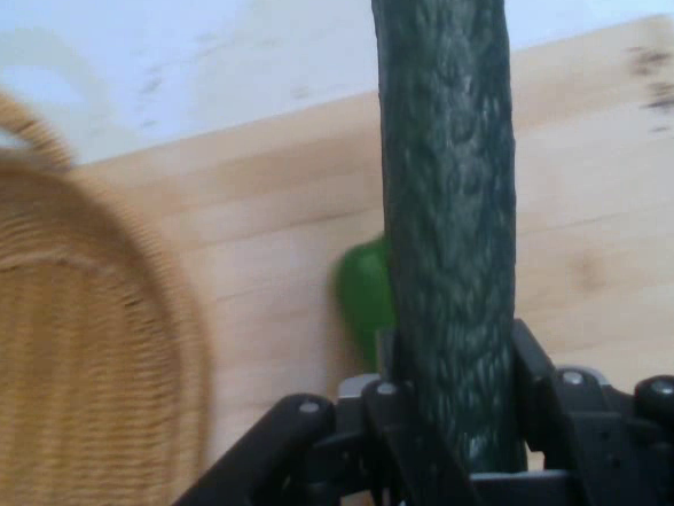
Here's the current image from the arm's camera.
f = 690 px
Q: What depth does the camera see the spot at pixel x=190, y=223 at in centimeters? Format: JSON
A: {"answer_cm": 39}
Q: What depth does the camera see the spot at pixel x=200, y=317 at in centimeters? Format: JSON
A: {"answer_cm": 38}
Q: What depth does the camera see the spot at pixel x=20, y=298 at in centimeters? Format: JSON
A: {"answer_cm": 40}
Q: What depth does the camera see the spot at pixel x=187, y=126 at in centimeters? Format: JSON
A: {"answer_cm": 40}
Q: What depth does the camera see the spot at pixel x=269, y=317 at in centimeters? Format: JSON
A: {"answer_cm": 38}
